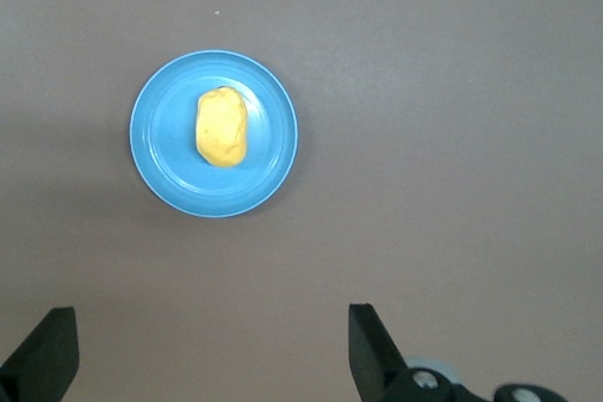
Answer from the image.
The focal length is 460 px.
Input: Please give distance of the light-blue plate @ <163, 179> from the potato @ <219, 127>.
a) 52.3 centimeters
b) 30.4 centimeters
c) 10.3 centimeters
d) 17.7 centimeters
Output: c
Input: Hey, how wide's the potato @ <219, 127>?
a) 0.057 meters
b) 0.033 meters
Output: a
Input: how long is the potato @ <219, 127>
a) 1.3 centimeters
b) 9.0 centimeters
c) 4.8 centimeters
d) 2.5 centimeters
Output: b
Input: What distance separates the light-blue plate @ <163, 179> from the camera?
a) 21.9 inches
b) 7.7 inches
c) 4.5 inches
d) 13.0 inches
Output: a
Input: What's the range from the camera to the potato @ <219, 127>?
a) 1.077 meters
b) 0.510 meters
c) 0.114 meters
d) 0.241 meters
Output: b
